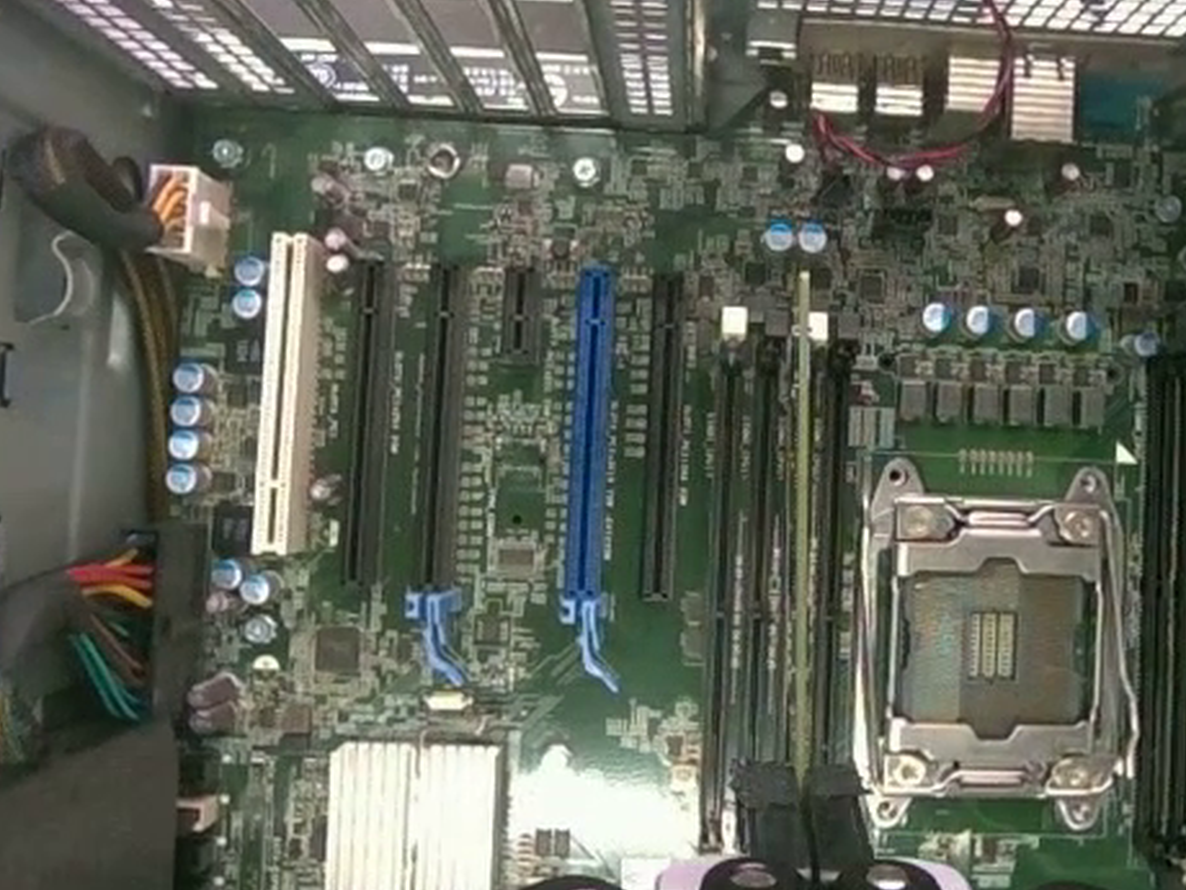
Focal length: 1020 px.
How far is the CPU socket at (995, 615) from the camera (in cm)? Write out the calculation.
True size ≈ 8.3 cm
Opposite edges: (993, 794), (997, 498)
Apparent size = √((997 − 993)² + (794 − 498)²) = 296 px
Depth = focal length × true size ÷ apparent size = 1020 × 8.3 ÷ 296 = 28.6 cm
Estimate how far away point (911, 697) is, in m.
0.283
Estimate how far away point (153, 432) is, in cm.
27.3
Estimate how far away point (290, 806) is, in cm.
27.5
